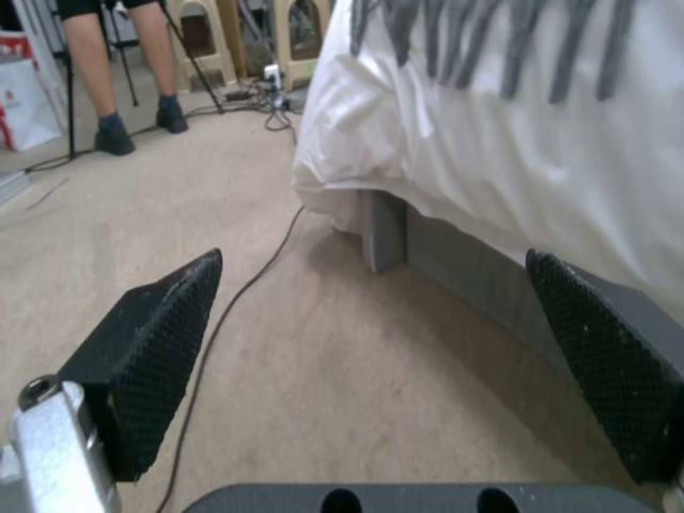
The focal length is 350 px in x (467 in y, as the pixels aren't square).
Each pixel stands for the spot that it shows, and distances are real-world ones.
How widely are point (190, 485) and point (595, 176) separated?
61.5 centimetres

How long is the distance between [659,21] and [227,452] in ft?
2.150

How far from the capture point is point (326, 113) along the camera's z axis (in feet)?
2.286

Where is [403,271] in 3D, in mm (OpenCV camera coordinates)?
(151, 25, 873)

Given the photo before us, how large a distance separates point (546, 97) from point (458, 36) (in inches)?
5.18

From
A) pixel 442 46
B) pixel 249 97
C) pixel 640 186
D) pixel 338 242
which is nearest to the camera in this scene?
pixel 640 186

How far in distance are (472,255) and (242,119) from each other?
4.963ft

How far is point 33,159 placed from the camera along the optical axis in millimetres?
1586

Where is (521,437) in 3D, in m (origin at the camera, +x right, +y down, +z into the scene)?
(0.288, 0.217, 0.558)

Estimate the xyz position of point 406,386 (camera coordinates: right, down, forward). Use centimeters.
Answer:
(11.6, 17.6, 63.8)

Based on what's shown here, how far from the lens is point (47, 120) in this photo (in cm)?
175.3

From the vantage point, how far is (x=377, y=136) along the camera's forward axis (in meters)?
0.651

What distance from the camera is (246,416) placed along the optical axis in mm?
615

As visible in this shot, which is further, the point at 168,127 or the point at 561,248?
the point at 168,127

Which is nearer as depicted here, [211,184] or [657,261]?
[657,261]

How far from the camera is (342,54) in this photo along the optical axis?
0.639m

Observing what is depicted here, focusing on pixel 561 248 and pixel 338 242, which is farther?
pixel 338 242

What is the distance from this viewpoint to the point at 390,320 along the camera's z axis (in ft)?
2.485

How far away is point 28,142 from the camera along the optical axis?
1.698 meters

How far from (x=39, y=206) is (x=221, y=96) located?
117.9 cm

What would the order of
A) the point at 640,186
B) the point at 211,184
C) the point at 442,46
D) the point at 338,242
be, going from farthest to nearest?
1. the point at 211,184
2. the point at 338,242
3. the point at 442,46
4. the point at 640,186

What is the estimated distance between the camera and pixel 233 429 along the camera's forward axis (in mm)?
599

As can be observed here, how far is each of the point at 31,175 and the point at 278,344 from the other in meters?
1.466
